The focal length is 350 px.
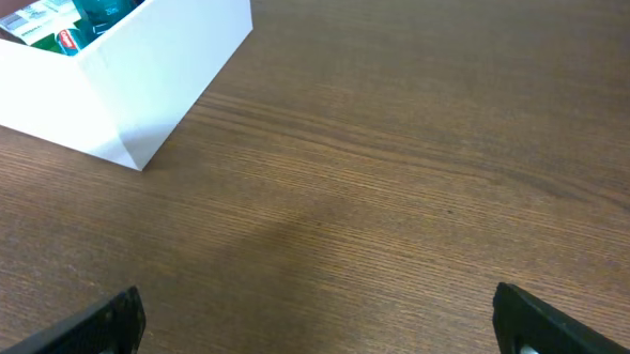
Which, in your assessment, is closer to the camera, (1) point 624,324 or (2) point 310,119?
(1) point 624,324

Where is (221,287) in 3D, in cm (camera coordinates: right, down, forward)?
(-5.3, 6.3, 19.7)

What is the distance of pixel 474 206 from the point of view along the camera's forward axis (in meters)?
0.24

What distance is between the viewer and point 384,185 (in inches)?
9.64

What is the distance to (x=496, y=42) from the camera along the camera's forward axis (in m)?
0.36

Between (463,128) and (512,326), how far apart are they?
0.726ft

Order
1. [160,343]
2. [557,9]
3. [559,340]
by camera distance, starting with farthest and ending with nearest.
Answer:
[557,9], [160,343], [559,340]

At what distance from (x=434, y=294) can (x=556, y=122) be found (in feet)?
0.65

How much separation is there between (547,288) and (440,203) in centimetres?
7.8

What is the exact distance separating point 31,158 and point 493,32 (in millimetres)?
436

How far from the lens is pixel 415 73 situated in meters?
0.32

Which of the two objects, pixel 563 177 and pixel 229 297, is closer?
pixel 229 297

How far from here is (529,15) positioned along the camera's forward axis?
394 mm

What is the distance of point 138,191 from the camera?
0.758ft

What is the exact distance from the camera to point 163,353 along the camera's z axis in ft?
0.57

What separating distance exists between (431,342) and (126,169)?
224mm

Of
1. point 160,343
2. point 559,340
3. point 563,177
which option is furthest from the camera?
point 563,177

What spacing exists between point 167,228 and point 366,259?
126mm

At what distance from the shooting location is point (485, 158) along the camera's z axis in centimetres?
26.4

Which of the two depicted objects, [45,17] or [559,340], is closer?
[559,340]

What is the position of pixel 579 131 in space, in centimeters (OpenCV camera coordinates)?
(21.8, -3.8, 28.7)

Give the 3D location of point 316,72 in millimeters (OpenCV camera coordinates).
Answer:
(1, -95, 315)

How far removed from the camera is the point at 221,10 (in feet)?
0.91
